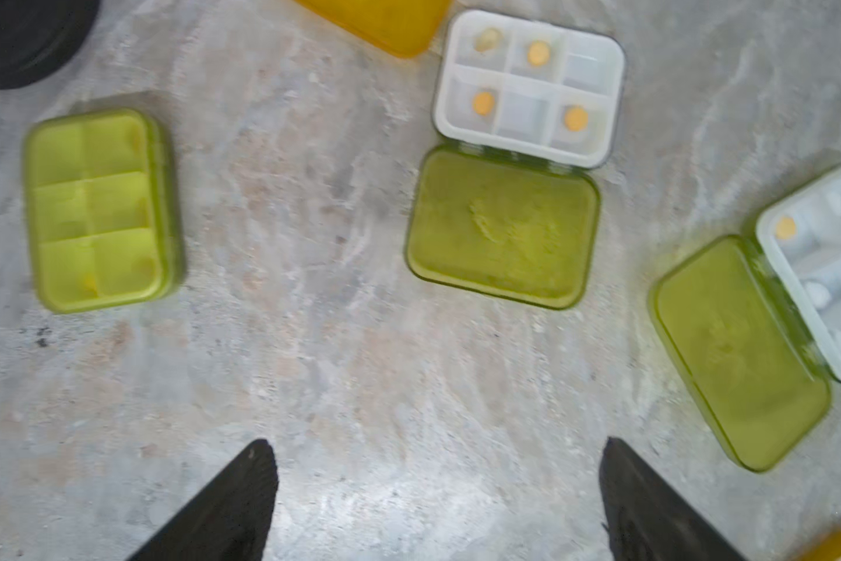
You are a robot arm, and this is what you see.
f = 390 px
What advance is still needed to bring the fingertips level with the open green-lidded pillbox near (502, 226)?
Looks like 13.8 cm.
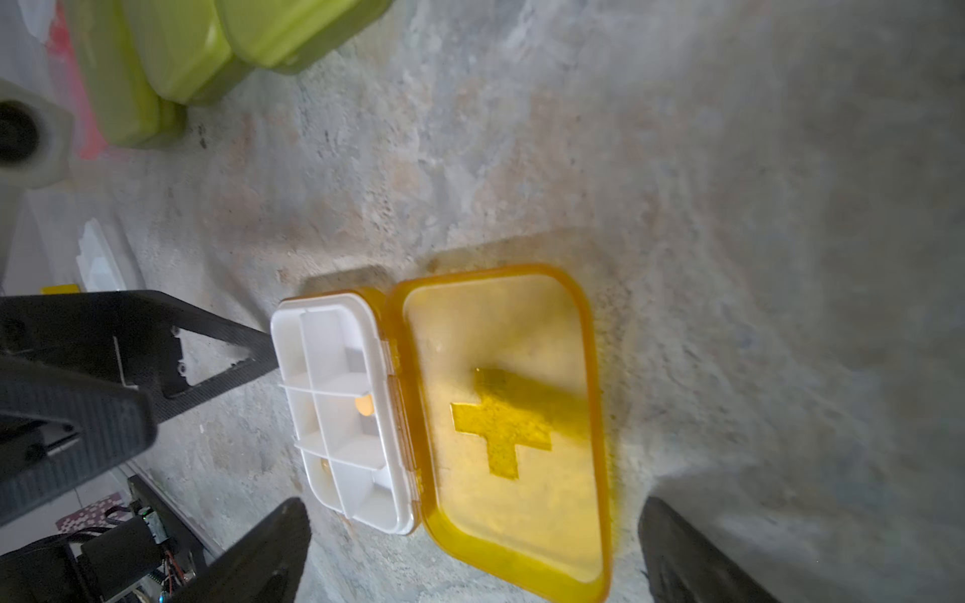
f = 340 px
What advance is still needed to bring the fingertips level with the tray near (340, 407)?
Looks like 5.6 cm.
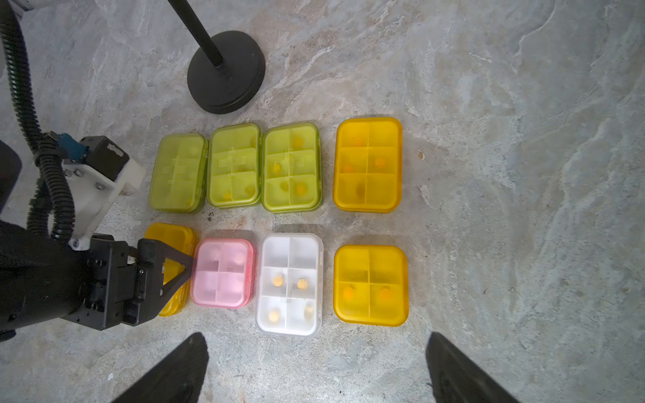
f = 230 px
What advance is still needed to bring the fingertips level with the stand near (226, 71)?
Looks like 29.9 cm.
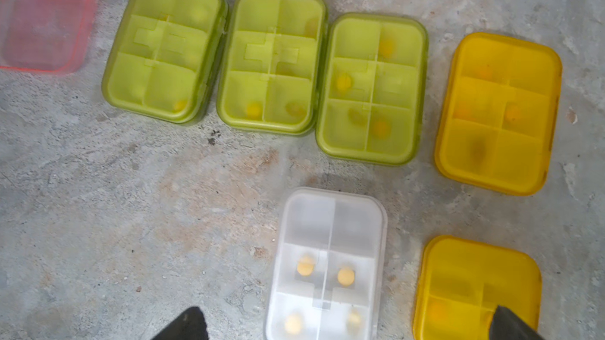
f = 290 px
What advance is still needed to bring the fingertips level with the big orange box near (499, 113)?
Looks like 12.3 cm.
